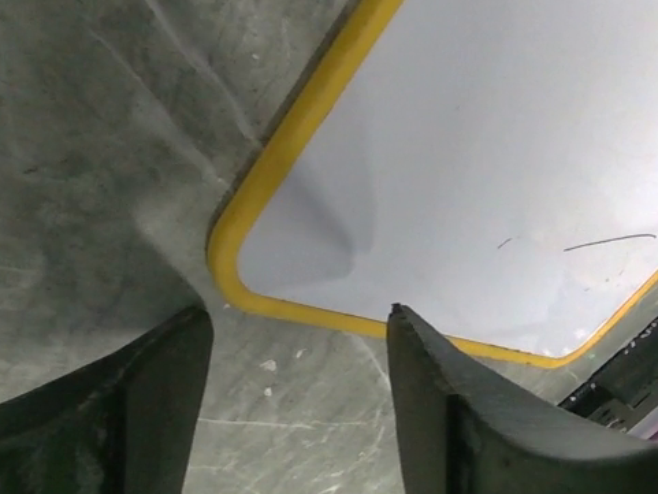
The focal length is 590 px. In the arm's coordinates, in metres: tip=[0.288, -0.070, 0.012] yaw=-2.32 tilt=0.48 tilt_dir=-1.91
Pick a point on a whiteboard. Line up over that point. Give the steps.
Whiteboard: pixel (612, 49)
Spot straight below the gripper: (273, 286)
Offset right in the picture ≈ 0.100 m
Offset up in the picture ≈ 0.048 m
Picture right, in the arm's axes = (cos(yaw), sin(yaw)) = (cos(-2.32), sin(-2.32)) = (-0.681, -0.732)
Picture up, in the arm's axes = (-sin(yaw), cos(yaw)) = (0.732, -0.681)
Move = offset right · picture right + offset up · picture up = 0.100 · (-0.681, -0.732) + 0.048 · (0.732, -0.681) = (-0.033, -0.106) m
Goal = tip + move = (0.288, -0.070) + (-0.033, -0.106) = (0.255, -0.176) m
Distance to move = √((-0.033)² + (-0.106)²) = 0.111 m
Lined up before moving (within 0.02 m)? 0.111 ≥ 0.02, so no
